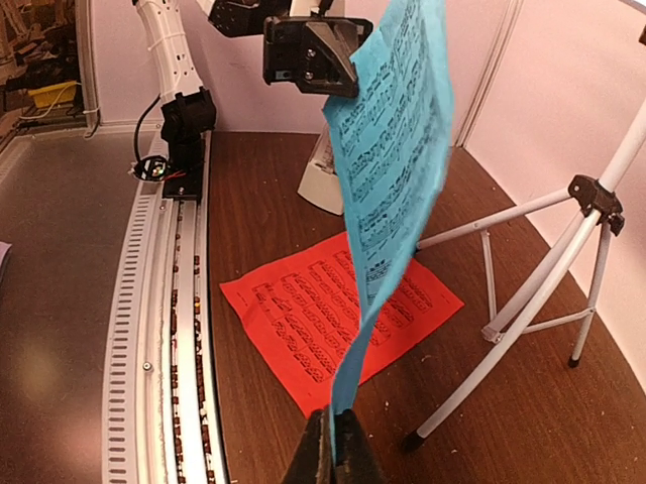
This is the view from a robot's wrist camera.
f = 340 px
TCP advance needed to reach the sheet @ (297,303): 310 mm
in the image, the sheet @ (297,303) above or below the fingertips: above
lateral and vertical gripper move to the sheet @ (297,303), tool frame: left 43 mm / down 166 mm
